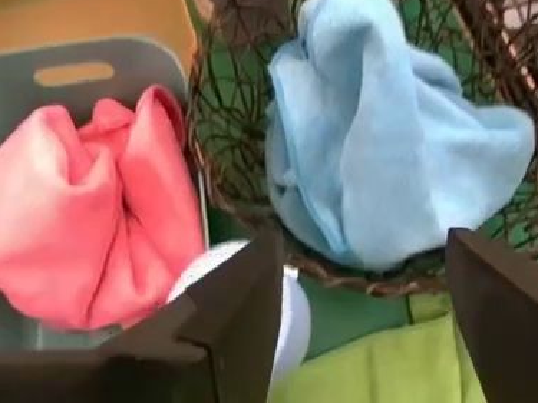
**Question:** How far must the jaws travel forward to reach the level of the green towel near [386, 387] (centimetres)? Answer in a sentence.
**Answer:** Measured along the approach axis, the fingertips are short of the green towel near [386, 387] by 19.2 centimetres.

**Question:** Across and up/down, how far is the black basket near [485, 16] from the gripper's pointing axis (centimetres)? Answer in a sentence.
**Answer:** The alignment correction needed for the black basket near [485, 16] in the gripper's frame is 14.7 centimetres to the right and 4.8 centimetres up.

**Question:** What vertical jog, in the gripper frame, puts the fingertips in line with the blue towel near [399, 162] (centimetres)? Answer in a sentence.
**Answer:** The up/down move of the end effector in its own frame that lines it up with the blue towel near [399, 162] is 2.5 centimetres down.

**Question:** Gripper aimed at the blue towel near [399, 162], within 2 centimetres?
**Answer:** no

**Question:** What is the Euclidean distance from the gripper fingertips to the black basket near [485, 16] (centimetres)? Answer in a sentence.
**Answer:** The gap between the jaw tips and the black basket near [485, 16] is about 39.9 centimetres.

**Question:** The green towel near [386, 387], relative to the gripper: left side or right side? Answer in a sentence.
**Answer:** With respect to the fingers, the green towel near [386, 387] is located on the right.

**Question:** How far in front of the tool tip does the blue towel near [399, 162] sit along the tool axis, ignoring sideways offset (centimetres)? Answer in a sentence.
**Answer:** The along-axis distance from the fingertips to the blue towel near [399, 162] works out to 15.0 centimetres.

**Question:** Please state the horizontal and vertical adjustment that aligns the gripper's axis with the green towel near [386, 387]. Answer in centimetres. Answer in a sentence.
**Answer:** To center the green towel near [386, 387] on the tool axis, the gripper moves 4.5 centimetres to the right and 22.7 centimetres down.

